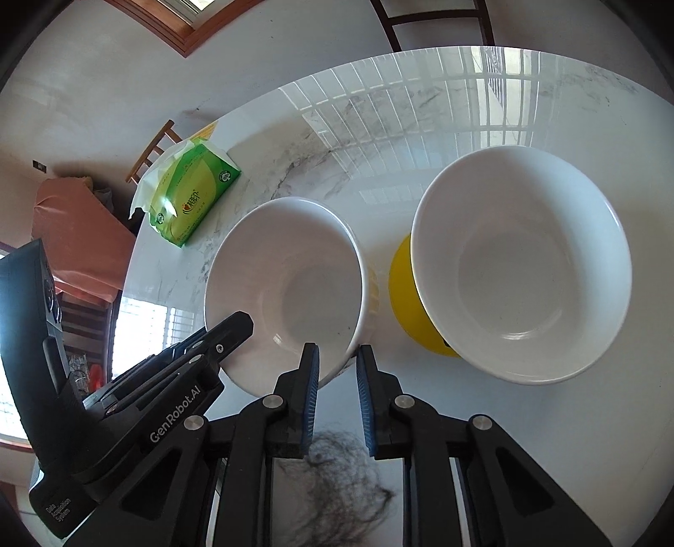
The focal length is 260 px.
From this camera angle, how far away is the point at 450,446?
2.45 inches

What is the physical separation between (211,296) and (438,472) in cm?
15.6

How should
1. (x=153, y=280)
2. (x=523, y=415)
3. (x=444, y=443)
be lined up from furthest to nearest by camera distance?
(x=153, y=280), (x=523, y=415), (x=444, y=443)

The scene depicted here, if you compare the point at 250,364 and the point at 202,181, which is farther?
the point at 202,181

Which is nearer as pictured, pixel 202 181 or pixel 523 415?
pixel 523 415

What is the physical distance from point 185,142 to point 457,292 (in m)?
0.333

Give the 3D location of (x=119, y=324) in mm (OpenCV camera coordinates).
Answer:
(-449, 81, 395)

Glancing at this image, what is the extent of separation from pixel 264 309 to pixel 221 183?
0.198 metres

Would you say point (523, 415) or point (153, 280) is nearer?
point (523, 415)

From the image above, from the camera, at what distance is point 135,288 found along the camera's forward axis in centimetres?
37.8

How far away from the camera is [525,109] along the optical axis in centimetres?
14.9

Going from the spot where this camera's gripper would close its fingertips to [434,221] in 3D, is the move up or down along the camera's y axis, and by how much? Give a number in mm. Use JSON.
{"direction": "up", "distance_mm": 67}

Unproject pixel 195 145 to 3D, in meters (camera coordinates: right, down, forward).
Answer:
(-0.177, -0.177, 0.257)

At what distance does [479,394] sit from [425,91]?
27.7 cm

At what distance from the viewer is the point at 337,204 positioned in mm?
209

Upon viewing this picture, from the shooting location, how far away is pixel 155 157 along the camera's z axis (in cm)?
96.1

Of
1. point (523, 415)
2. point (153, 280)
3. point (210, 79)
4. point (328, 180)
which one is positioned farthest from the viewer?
point (210, 79)

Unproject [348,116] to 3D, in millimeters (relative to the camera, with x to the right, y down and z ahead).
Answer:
(13, -181, 235)

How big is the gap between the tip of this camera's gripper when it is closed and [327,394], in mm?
60

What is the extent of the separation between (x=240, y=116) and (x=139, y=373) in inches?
16.36

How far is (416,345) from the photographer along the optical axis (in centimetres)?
15.5

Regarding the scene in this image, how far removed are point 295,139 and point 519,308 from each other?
273mm

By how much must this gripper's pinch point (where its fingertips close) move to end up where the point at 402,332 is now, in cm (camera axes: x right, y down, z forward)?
(4.2, -0.6, 3.2)

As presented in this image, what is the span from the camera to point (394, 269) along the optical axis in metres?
0.173

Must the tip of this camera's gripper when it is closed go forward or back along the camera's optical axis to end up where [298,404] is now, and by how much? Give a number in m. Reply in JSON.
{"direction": "back", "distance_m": 0.050}

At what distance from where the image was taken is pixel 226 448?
0.062 m

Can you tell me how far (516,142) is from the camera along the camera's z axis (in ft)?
0.492
